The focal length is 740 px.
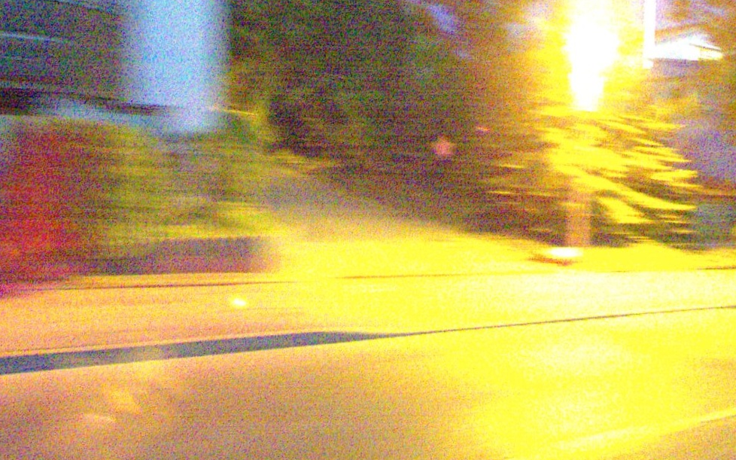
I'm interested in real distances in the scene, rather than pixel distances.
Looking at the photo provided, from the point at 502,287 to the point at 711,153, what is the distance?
22963mm

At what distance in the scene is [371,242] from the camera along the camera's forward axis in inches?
565

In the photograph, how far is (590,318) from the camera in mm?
10027

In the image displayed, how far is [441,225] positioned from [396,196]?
120 inches

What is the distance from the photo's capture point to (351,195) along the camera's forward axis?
830 inches

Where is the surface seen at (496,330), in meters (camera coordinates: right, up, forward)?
(1.54, -1.15, 8.92)

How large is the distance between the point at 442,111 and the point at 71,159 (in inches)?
557

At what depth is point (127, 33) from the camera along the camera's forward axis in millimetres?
11613

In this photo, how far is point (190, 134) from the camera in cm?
1129

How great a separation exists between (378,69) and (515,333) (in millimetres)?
14350

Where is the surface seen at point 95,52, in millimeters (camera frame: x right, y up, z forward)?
(-4127, 2583, 11156)

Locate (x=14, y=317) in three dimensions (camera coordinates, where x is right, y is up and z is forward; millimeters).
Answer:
(-3614, -856, 7608)

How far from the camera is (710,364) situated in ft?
24.1

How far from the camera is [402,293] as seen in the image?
1046cm

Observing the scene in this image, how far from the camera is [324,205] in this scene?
18647mm

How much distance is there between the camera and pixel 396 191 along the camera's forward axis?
67.1ft

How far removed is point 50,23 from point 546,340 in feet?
26.5

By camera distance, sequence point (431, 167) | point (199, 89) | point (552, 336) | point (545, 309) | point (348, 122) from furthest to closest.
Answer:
1. point (348, 122)
2. point (431, 167)
3. point (199, 89)
4. point (545, 309)
5. point (552, 336)

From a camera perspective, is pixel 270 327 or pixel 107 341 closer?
pixel 107 341

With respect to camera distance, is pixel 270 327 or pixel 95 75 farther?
pixel 95 75

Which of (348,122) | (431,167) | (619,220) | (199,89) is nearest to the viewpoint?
(199,89)

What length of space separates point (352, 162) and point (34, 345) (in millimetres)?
16668

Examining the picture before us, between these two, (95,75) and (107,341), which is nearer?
(107,341)
